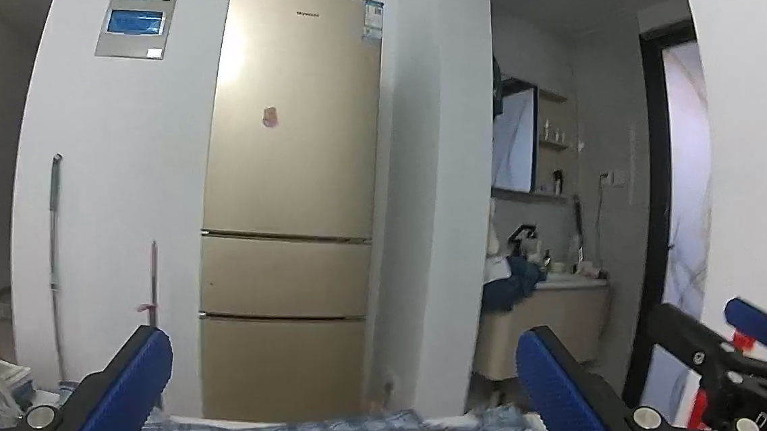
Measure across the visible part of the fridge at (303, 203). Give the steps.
Actual size ~ 51.3 cm
Endpoints: (205, 198), (372, 208)
Size in pixels = sqrt((372 - 205)**2 + (208 - 198)**2) = 167 px
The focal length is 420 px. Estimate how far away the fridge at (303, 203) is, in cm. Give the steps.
Distance = focal length * actual size / size in pixels = 420 * 51.3 / 167 = 129.0 cm
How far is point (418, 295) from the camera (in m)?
1.514
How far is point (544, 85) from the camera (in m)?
2.136
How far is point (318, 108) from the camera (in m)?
1.251
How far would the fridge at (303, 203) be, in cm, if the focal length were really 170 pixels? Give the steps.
Distance = focal length * actual size / size in pixels = 170 * 51.3 / 167 = 52.2 cm
